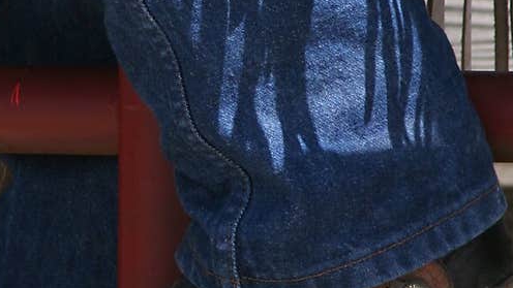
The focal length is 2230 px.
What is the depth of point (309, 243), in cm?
108.7
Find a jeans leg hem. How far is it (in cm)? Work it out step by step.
Pixel: (359, 260)
Endpoints: (195, 286), (506, 209)
Size in the image = sqrt((506 - 195)^2 + (286 - 209)^2) = 320 px
True size: about 15.7 cm
Depth = focal length * true size / size in the image = 2230 * 15.7 / 320 = 109.4 cm
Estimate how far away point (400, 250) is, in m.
1.09
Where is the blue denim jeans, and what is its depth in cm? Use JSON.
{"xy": [236, 107], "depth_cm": 108.3}
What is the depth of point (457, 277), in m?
1.12
